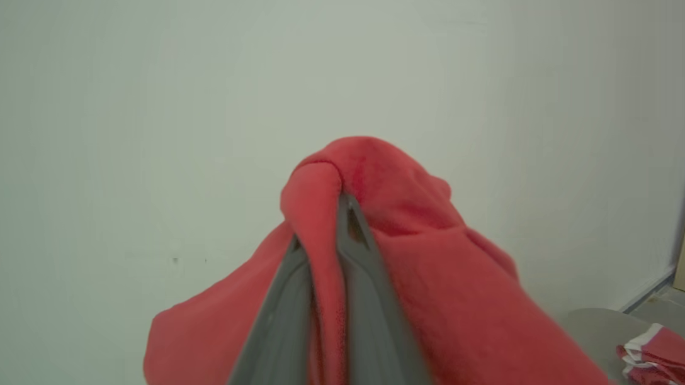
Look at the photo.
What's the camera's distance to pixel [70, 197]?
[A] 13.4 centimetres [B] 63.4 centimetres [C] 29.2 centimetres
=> [C] 29.2 centimetres
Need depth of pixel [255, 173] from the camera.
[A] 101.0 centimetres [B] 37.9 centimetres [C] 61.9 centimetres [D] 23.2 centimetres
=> [B] 37.9 centimetres
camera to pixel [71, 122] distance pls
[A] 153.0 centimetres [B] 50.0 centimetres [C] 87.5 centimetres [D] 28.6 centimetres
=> [D] 28.6 centimetres
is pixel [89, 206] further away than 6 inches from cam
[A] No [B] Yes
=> [B] Yes
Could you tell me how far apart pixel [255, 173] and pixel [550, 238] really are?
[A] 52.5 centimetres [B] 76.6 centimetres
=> [B] 76.6 centimetres
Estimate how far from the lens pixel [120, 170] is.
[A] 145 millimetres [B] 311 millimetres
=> [B] 311 millimetres
